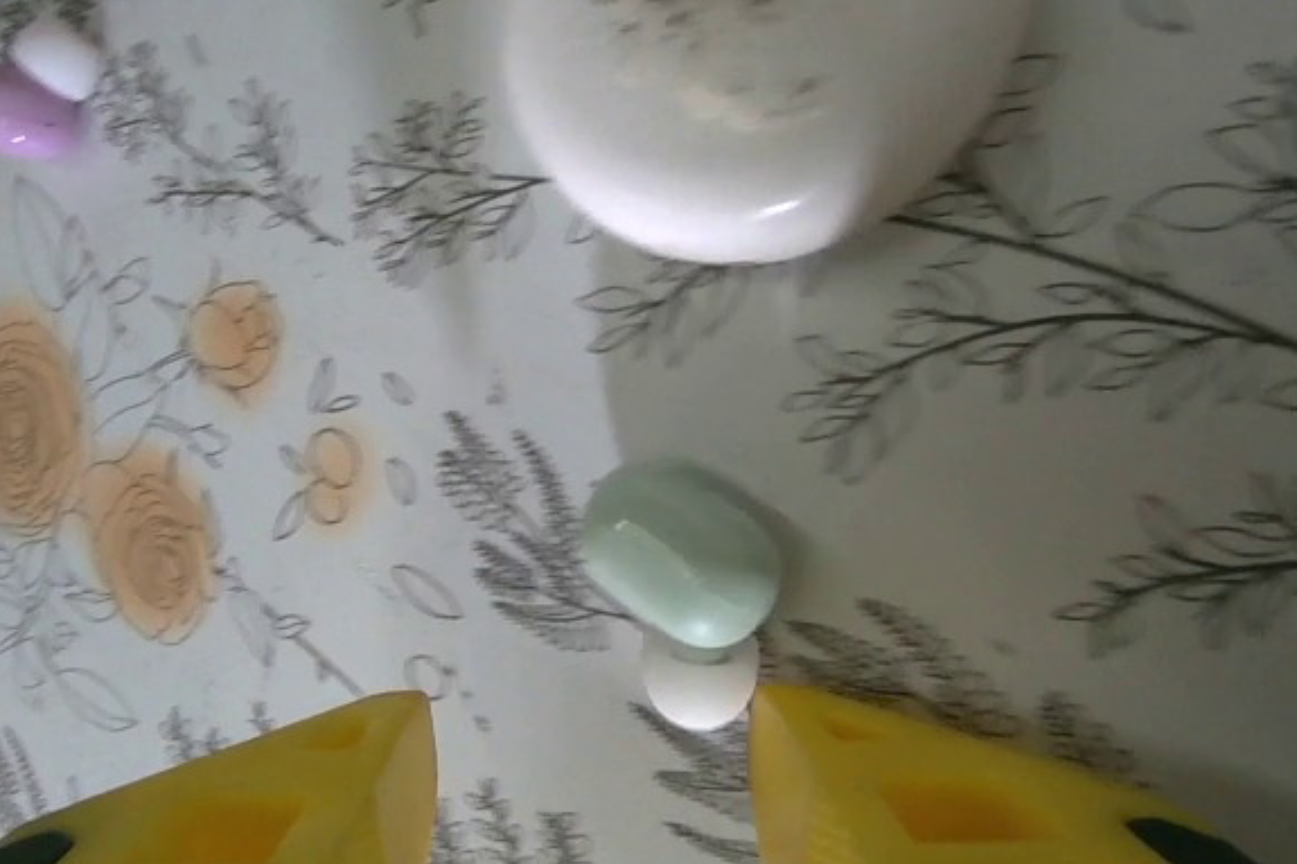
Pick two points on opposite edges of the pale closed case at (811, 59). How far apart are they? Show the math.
Actual size ≈ 4.6 cm
Edge pixels: (501, 59), (1013, 59)
Size in pixels = 1013 - 501 = 512 px
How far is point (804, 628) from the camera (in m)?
0.093
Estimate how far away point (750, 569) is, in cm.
9.3
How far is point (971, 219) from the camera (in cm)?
8.4
